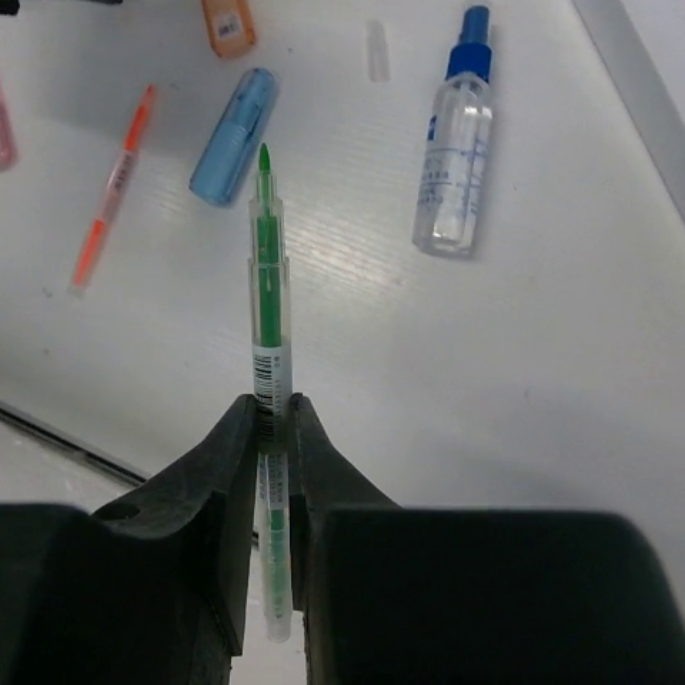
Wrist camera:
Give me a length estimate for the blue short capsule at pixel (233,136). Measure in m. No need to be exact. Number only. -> 0.09
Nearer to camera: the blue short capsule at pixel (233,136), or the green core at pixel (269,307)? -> green core
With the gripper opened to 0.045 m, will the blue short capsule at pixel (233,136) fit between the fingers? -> Yes.
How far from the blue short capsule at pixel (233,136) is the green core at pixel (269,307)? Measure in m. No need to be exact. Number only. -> 0.23
